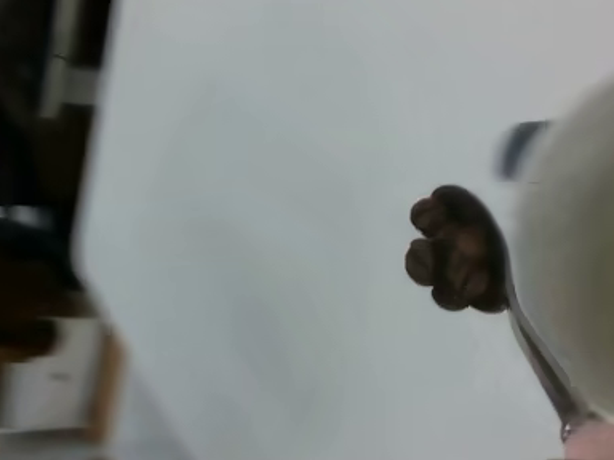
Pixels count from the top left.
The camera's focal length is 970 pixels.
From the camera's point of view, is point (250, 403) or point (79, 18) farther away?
Point (79, 18) is deeper.
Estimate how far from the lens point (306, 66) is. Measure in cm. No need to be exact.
Roughly 51 cm.
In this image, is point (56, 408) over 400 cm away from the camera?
no
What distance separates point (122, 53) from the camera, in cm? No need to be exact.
The camera is 76 cm from point (122, 53).
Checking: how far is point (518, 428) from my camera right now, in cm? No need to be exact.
36 cm from the camera.
